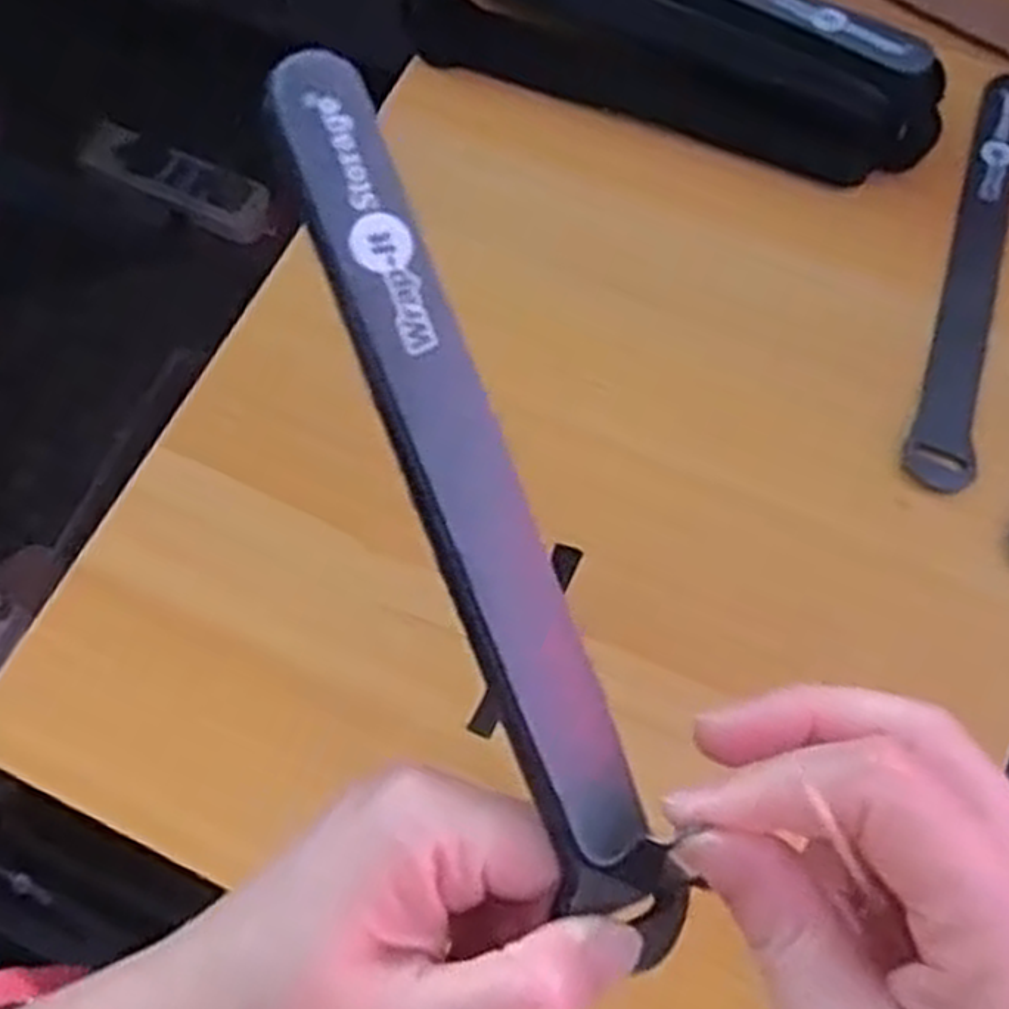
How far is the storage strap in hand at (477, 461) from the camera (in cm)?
24.4
